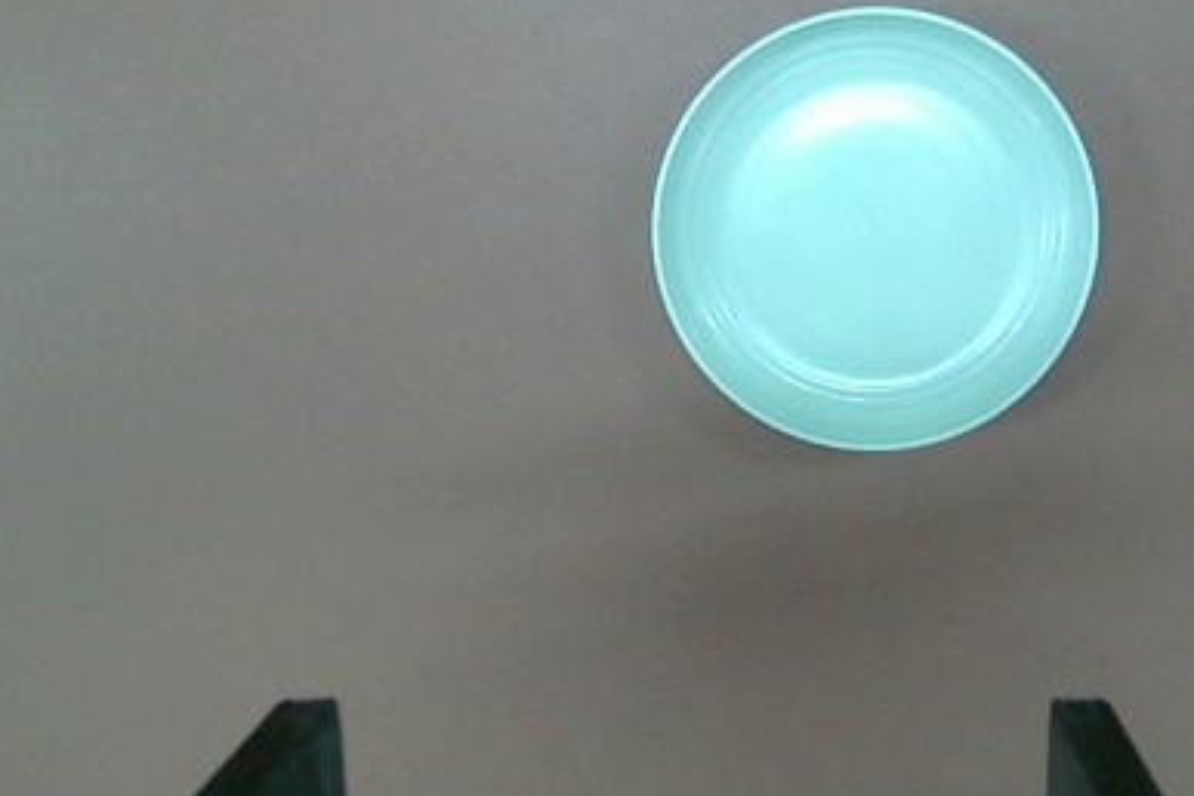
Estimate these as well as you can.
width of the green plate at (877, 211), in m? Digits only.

0.197

